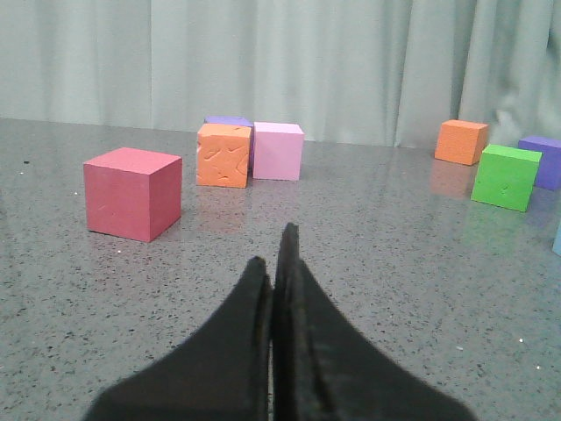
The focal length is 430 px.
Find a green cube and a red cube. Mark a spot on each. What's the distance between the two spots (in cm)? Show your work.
Green cube: pixel (507, 171), depth ≈ 50.2 cm
Red cube: pixel (133, 184), depth ≈ 34.7 cm
Gap in the image plane ≈ 38.1 cm
Depth gap = 50.2 − 34.7 = 15.5 cm
Straight-line distance = √(gap in the image plane² + depth gap²) = √(38.1² + 15.5²) = 41.1 cm
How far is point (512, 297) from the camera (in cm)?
32.3
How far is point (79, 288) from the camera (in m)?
0.294
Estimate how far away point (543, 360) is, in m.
0.258
